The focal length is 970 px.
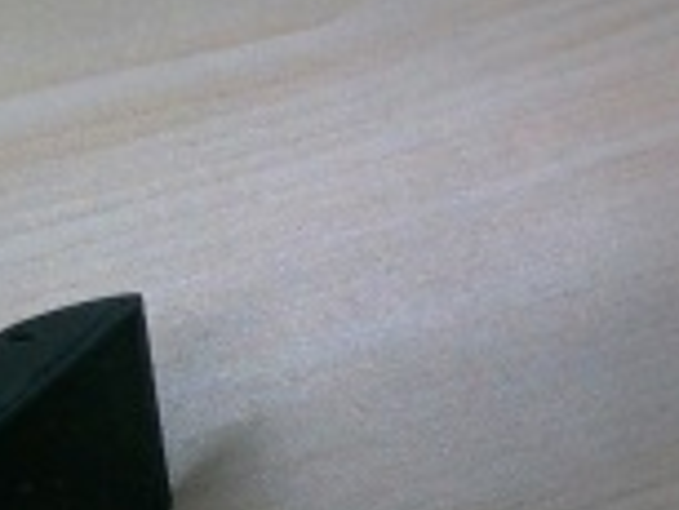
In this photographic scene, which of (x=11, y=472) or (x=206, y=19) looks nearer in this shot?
(x=11, y=472)

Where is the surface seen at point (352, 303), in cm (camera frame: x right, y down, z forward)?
(0.3, 0.7, 14.7)

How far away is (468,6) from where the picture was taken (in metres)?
0.17

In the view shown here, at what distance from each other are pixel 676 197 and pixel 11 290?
0.340 ft

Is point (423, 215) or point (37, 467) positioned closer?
point (37, 467)

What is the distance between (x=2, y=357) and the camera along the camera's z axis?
0.09 metres

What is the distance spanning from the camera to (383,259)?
151 mm

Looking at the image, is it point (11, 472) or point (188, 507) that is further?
point (188, 507)

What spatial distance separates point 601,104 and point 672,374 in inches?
1.93

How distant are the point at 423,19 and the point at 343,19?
1.4 cm

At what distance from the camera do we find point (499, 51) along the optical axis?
16.6cm

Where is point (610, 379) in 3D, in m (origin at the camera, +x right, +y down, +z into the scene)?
(0.039, 0.018, 0.136)

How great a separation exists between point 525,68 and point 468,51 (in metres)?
0.01

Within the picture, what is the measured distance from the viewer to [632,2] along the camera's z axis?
0.16 m

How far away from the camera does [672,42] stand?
0.16m

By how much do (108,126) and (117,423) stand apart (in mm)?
85

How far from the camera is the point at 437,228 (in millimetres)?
152

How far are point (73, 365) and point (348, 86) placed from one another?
0.295ft

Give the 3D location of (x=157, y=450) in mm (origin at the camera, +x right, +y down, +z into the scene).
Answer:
(-19, 21, 109)

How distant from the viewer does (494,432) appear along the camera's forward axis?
136 millimetres

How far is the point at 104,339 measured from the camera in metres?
0.09
